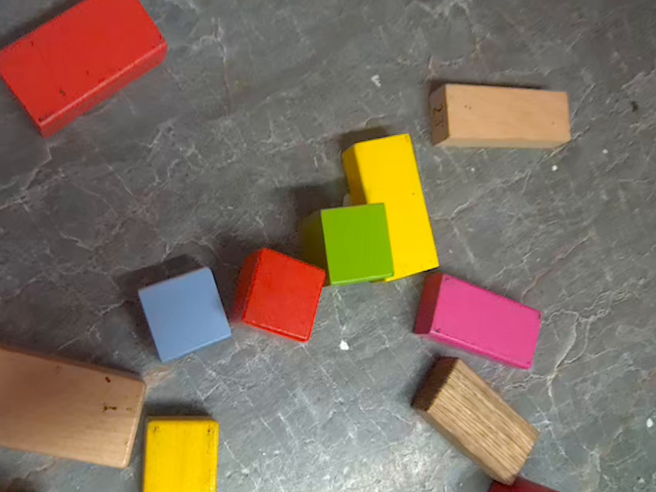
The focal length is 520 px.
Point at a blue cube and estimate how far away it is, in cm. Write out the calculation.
Pixel: (184, 305)
Endpoints: (173, 277), (197, 350)
Size in pixels = √((197 - 173)² + (350 - 277)²) = 77 px
True size ≈ 2.9 cm
Distance from the camera = focal length · true size / size in pixels = 520 · 2.9 / 77 = 19.6 cm
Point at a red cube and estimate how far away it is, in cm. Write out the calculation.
Pixel: (281, 283)
Endpoints: (239, 281), (317, 305)
Size in pixels = √((317 - 239)² + (305 - 281)²) = 82 px
True size ≈ 3.3 cm
Distance from the camera = focal length · true size / size in pixels = 520 · 3.3 / 82 = 20.9 cm
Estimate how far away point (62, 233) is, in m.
0.21
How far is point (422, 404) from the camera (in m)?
0.25
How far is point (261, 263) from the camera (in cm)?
20.5
